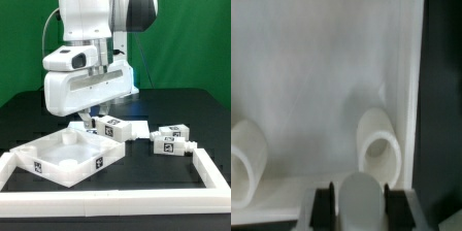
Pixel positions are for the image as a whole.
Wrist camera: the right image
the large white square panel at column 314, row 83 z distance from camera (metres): 0.139
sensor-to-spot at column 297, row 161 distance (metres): 0.153
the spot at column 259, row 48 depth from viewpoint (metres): 0.132
